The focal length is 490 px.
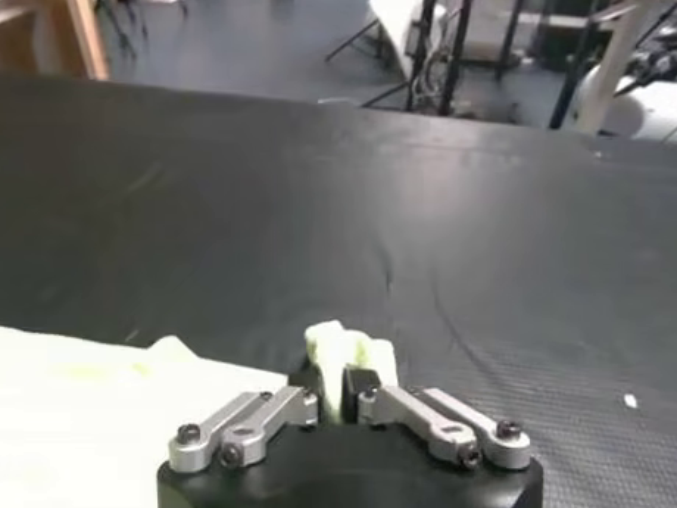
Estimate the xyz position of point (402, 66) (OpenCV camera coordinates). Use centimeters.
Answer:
(37.7, -111.5, 294.3)

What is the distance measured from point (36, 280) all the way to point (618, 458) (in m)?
0.307

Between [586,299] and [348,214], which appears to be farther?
[348,214]

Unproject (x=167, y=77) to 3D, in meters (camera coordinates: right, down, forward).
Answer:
(-1.020, -1.046, 2.829)

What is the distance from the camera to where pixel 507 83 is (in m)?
3.070

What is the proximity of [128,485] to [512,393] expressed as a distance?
0.180m

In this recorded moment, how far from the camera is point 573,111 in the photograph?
2.757 metres

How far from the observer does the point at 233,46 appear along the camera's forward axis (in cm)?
336.6

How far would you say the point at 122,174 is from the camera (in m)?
0.358

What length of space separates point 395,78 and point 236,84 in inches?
38.17

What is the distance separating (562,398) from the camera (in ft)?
0.771

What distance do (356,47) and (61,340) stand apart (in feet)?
11.810

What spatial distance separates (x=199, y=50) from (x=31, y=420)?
3433mm

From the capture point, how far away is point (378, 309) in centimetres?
27.0

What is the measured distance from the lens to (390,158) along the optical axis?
40.9 centimetres

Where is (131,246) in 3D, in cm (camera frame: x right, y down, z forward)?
(-12.9, -0.5, 29.5)

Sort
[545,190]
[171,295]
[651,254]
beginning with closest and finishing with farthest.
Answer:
[171,295], [651,254], [545,190]

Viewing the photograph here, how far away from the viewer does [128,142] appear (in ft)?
1.305

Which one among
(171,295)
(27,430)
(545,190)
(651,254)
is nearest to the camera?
(27,430)

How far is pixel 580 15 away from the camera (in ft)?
10.883

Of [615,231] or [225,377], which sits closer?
[225,377]

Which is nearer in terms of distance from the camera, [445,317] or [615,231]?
[445,317]

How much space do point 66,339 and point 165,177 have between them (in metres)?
0.164
